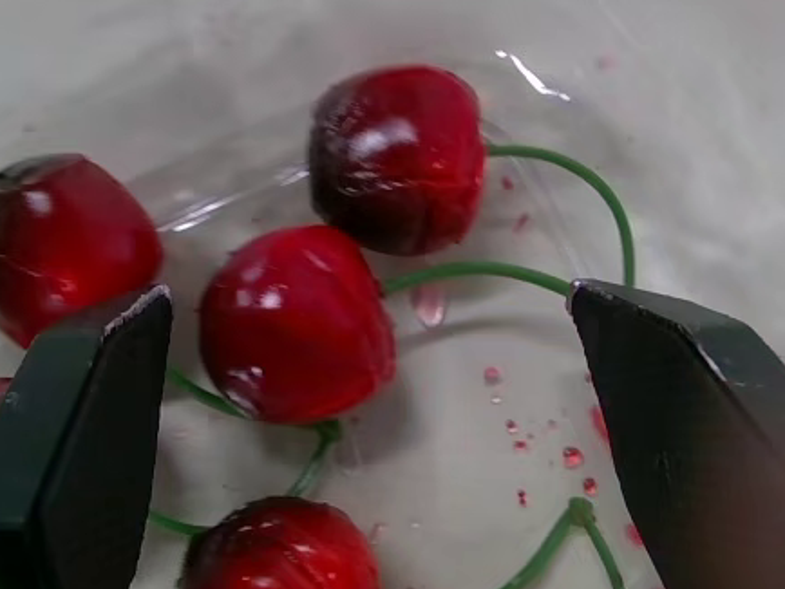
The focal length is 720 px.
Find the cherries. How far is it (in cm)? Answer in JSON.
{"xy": [290, 324], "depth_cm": 10.1}
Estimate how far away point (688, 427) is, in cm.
7.2
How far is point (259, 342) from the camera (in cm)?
10.2
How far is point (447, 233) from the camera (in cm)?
11.7
